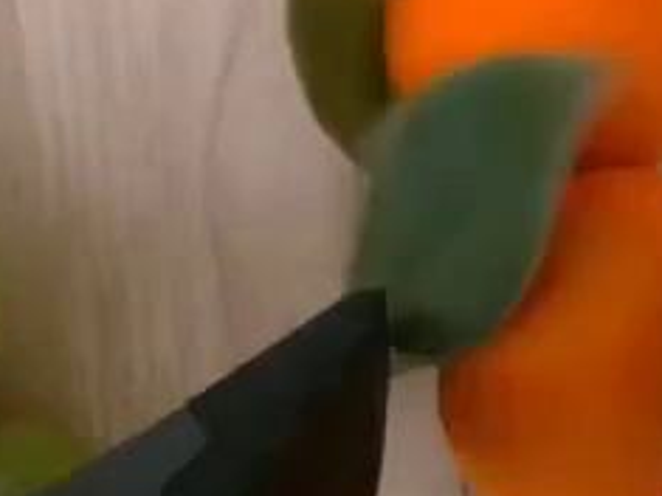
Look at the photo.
Camera distance of the spot at pixel column 277, row 317?
A. 4 inches
B. 6 inches
C. 9 inches

B

Tell me how far into the scene the spot at pixel column 311, row 286 sits, measured from the camera.
A. 4 inches
B. 6 inches
C. 8 inches

B

Do you think the spot at pixel column 598, row 249 or the spot at pixel column 246, row 88 is closer to the camera?
A. the spot at pixel column 246, row 88
B. the spot at pixel column 598, row 249

B

How far is the spot at pixel column 97, row 317 from where the picture was taken?
A. 6 inches
B. 11 inches
C. 3 inches

A

how far away is the spot at pixel column 167, row 43 from the camera in this shot
A. 6 inches
B. 1 inch
C. 2 inches
D. 3 inches

A

how far is the spot at pixel column 598, row 249 from the spot at pixel column 167, row 43 in real life
A. 7 inches
B. 15 inches
C. 33 inches
D. 3 inches

D

depth from camera for the spot at pixel column 153, row 125
A. 6 inches
B. 3 inches

A

